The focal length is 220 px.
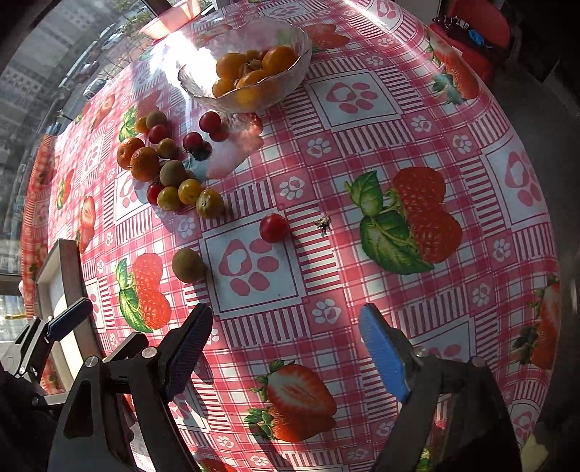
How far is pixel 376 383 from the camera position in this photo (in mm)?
134

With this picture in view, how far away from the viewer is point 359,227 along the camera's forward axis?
0.148 m

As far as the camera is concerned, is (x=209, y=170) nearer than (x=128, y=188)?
Yes

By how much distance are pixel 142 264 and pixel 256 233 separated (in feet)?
0.412

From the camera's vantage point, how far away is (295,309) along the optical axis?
0.502ft

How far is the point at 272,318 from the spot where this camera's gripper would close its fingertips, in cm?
3.2

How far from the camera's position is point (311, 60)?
171mm

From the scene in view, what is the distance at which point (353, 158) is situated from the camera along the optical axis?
0.504 ft

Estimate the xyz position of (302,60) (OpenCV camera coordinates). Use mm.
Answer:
(13, -139, 122)

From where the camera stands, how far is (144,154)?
0.549ft

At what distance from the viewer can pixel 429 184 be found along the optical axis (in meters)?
0.138

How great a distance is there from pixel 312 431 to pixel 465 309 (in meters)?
0.157

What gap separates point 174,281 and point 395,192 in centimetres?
19.2

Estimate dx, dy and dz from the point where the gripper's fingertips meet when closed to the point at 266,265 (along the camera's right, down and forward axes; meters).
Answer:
(-0.014, -0.024, 0.031)

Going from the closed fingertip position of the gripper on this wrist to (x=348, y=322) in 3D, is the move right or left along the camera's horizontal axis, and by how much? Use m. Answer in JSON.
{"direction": "right", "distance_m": 0.043}

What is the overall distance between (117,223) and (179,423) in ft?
0.771

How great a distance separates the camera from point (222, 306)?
164mm

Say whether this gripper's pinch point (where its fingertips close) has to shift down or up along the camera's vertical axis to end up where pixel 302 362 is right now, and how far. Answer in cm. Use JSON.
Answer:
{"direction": "down", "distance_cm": 4.7}

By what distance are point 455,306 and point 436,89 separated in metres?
0.190

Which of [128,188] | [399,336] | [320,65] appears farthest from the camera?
[128,188]

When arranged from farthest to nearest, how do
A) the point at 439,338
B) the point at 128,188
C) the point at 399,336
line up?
1. the point at 128,188
2. the point at 439,338
3. the point at 399,336

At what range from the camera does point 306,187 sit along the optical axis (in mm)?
159

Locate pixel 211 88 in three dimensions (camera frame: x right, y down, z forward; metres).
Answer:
(-0.077, -0.168, 0.182)

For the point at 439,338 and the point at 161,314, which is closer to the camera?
the point at 439,338

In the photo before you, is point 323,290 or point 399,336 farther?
point 323,290

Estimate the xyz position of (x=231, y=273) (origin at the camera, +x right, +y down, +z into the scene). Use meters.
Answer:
(-0.040, 0.019, 0.165)

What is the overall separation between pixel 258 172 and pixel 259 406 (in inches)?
7.55
